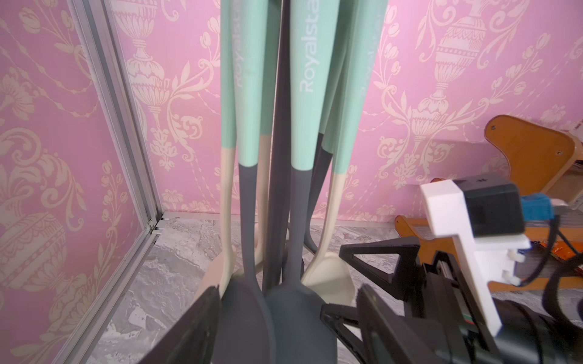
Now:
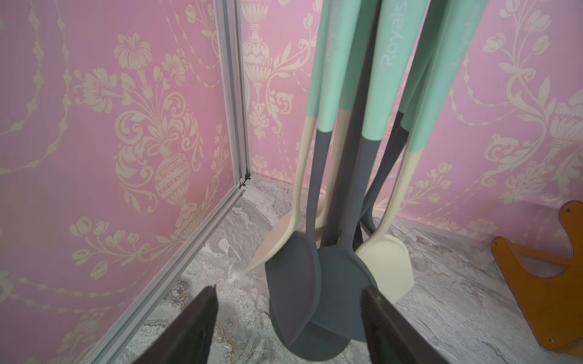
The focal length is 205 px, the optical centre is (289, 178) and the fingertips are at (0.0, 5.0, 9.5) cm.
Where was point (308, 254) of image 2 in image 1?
[253, 301]
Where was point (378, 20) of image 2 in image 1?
[289, 43]
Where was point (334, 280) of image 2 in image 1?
[285, 318]
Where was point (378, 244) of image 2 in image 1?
[321, 264]
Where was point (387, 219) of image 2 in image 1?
[324, 237]
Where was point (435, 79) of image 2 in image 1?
[348, 101]
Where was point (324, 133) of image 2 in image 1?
[249, 168]
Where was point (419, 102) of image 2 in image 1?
[338, 125]
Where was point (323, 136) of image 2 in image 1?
[247, 170]
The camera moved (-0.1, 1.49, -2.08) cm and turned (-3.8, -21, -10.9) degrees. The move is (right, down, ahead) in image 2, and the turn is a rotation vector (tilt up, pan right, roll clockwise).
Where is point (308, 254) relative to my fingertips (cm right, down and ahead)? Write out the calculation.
In image 1: (253, 301)
Lens distortion: small
Corrected for the turn = (253, 301) rotated by (3.8, 21, 10.9) degrees = (308, 280)
Parallax in y = 280 - 254 = 26 px
Pixels from centre = 280 - 178 = 102 px
Depth = (focal length * move down - pixels from centre * move ahead) / parallax = (205 * 1.49 - 102 * (-2.08)) / 26 = (305.45 - (-212.16)) / 26 = 517.61 / 26 = 19.9 cm
Right of the camera: about 1.8 cm
Down from the camera: about 6.9 cm
From the fingertips = (right, down, depth) - fingertips = (1.8, 6.9, 19.9) - (0.0, 5.0, 9.5) = (1.8, 1.9, 10.4) cm
Between the fingers? no
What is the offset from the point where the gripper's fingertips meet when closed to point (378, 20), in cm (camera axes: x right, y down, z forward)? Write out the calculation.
In image 1: (289, 43)
Lens distortion: small, but non-square pixels can throw off triangulation
Depth: about 11.4 cm
Right of the camera: about 5.0 cm
Down from the camera: about -8.3 cm
From the fingertips = (right, down, depth) - fingertips = (5.0, -8.3, 11.4) - (0.0, 5.0, 9.5) = (5.0, -13.3, 1.9) cm
Between the fingers? no
